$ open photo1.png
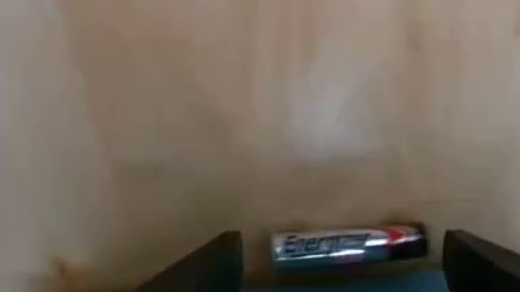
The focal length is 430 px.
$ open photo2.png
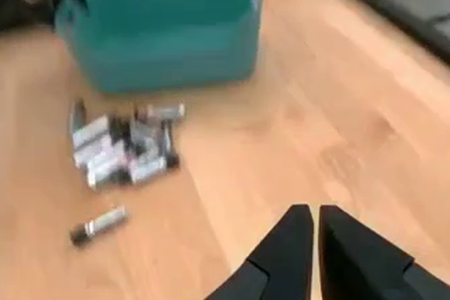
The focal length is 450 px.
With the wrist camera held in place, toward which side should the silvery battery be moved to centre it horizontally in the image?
right
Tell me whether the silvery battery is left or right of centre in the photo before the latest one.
right
